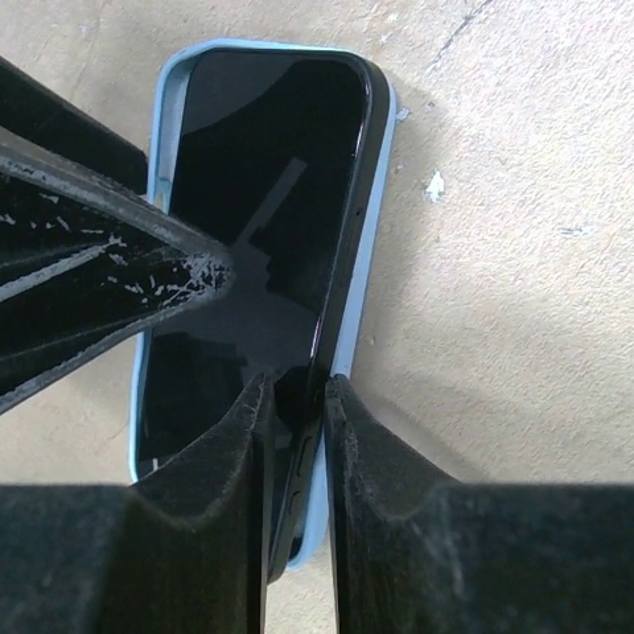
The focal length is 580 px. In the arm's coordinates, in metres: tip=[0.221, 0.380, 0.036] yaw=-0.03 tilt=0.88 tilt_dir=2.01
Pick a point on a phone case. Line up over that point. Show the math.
Phone case: pixel (177, 69)
Going straight down, the gripper lands at: (300, 384)
Gap right in the picture ≈ -0.043 m
Gap up in the picture ≈ 0.086 m
Picture right, in the arm's axes = (cos(yaw), sin(yaw)) = (cos(-0.03), sin(-0.03)) = (1.000, -0.030)
Picture up, in the arm's axes = (-sin(yaw), cos(yaw)) = (0.030, 1.000)
Move = gap right * picture right + gap up * picture up = -0.043 * (1.000, -0.030) + 0.086 * (0.030, 1.000) = (-0.040, 0.087) m
Goal = tip + move = (0.221, 0.380) + (-0.040, 0.087) = (0.181, 0.467) m
Length of the move = sqrt((-0.040)^2 + 0.087^2) = 0.096 m
Lined up before moving (within 0.02 m)? 0.096 >= 0.02, so no
